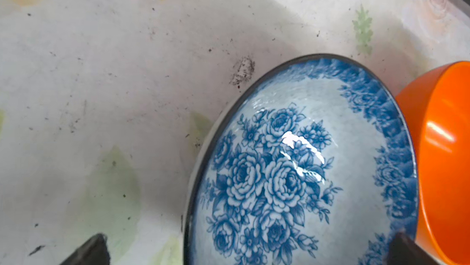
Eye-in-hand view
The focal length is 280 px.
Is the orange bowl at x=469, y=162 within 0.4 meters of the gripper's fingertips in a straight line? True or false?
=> True.
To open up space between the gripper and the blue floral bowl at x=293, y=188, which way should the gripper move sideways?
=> left
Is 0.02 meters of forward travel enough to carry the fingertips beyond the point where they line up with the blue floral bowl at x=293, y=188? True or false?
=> False.
